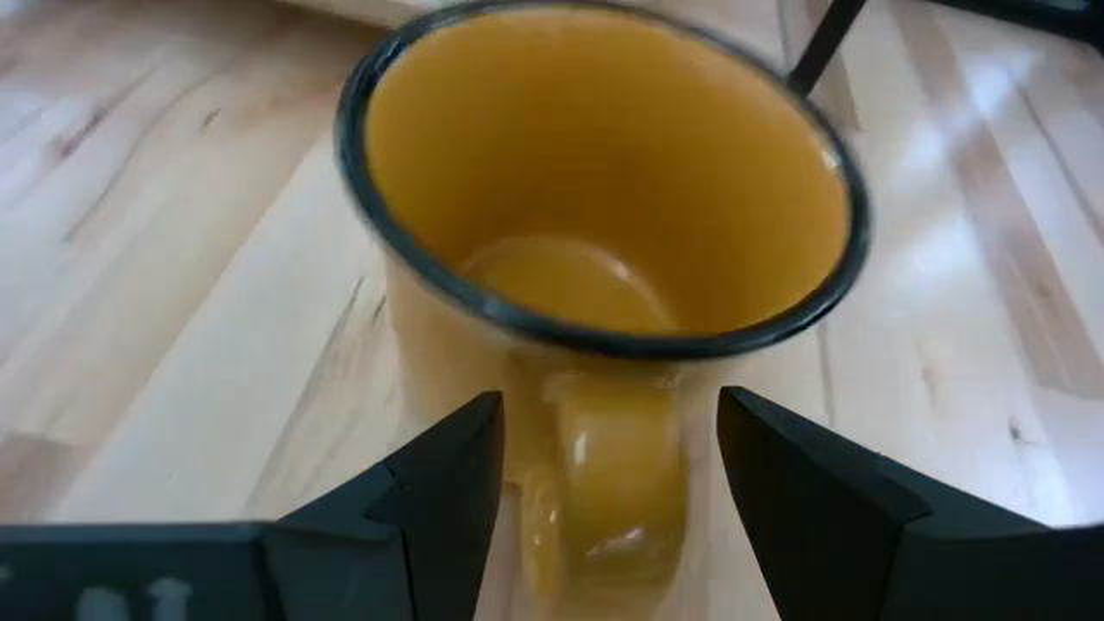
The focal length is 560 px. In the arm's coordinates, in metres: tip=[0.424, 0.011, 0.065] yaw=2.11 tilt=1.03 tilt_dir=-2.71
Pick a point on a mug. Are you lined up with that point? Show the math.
Mug: at (604, 180)
Going straight down, the gripper lands at: (609, 414)
Error right in the image ~ 0.007 m
Error up in the image ~ 0.089 m
Image right, in the arm's axes = (cos(yaw), sin(yaw)) = (cos(2.11), sin(2.11)) = (-0.513, 0.858)
Image up, in the arm's axes = (-sin(yaw), cos(yaw)) = (-0.858, -0.513)
Move = error right * image right + error up * image up = 0.007 * (-0.513, 0.858) + 0.089 * (-0.858, -0.513) = (-0.080, -0.040) m
Goal = tip + move = (0.424, 0.011) + (-0.080, -0.040) = (0.344, -0.029) m
Distance to move = sqrt((-0.080)**2 + (-0.040)**2) = 0.089 m
Lined up (within 0.02 m)? 0.089 >= 0.02, so no
